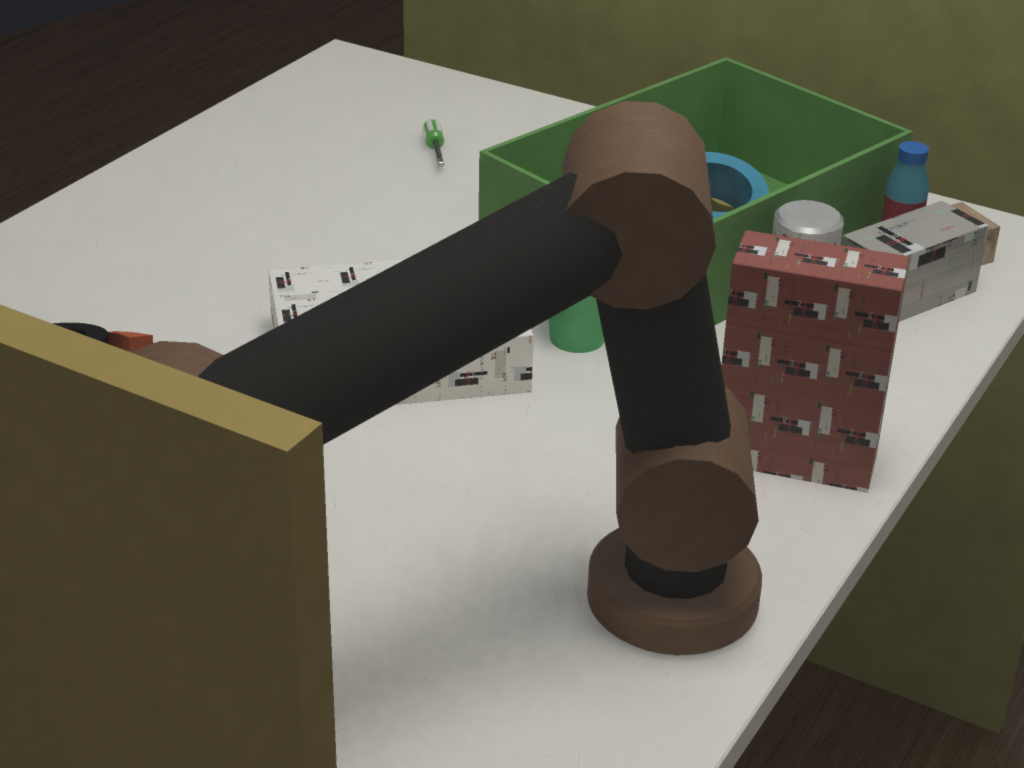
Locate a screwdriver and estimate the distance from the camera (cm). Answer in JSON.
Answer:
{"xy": [434, 138], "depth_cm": 206.3}

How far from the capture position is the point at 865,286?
1.423m

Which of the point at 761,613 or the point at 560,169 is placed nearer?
the point at 761,613

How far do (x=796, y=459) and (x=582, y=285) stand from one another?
0.435 meters

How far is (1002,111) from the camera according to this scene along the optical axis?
6.945 feet

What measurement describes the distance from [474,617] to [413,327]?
0.347 meters

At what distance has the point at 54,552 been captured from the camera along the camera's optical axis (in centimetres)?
68.7

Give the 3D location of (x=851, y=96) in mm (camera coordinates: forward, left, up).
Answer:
(2209, -423, 358)

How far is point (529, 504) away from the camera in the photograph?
59.07 inches

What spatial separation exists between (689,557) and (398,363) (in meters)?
0.315

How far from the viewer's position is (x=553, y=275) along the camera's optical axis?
114.6 centimetres

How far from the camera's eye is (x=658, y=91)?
1.951 metres

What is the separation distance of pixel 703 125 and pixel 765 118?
7.4cm

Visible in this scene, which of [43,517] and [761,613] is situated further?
[761,613]

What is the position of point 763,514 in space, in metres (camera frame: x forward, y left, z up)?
(1.496, -0.212, -0.110)

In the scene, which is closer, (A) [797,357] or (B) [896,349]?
(A) [797,357]

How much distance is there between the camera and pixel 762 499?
1.514 meters

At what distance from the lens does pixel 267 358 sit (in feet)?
3.554
